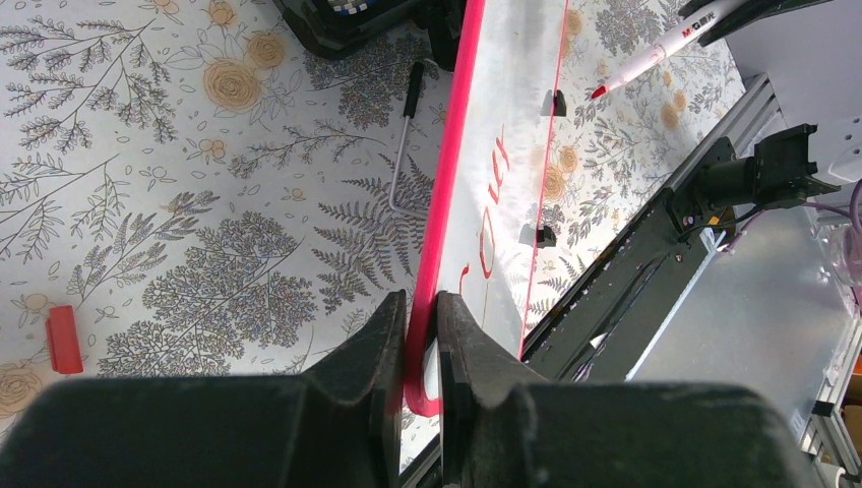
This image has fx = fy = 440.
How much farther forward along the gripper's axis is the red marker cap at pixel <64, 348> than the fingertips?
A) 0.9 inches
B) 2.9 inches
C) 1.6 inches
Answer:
C
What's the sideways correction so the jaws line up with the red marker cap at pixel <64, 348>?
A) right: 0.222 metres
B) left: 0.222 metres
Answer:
B
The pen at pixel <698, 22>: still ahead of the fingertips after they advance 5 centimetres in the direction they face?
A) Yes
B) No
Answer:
A
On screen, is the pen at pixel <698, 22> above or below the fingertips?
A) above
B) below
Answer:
A
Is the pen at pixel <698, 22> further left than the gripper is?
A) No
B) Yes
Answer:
A
